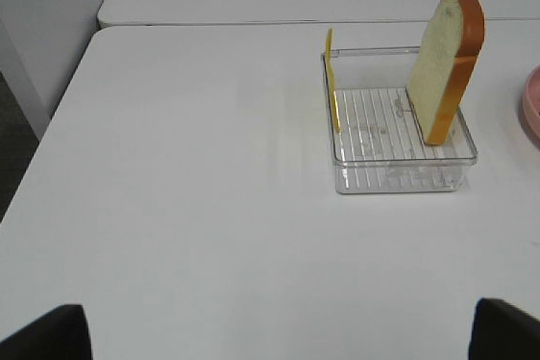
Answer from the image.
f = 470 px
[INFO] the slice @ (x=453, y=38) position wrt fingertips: Right 168 mm, up 64 mm, forward 373 mm.
